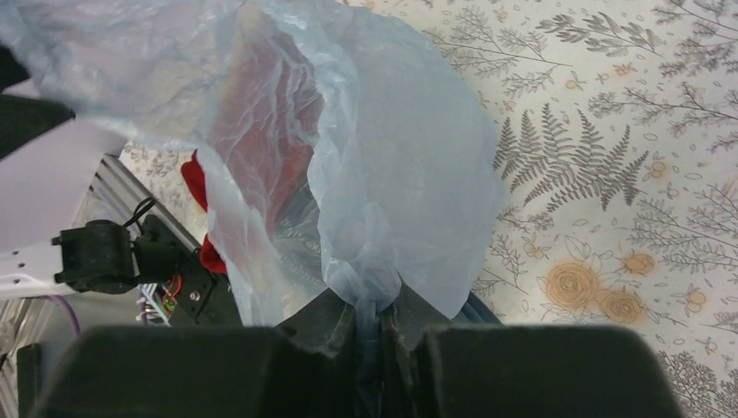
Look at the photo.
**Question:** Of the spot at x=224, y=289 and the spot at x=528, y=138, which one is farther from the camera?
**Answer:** The spot at x=224, y=289

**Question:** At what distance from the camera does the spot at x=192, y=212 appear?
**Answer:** 577mm

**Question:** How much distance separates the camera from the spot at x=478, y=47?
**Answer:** 399mm

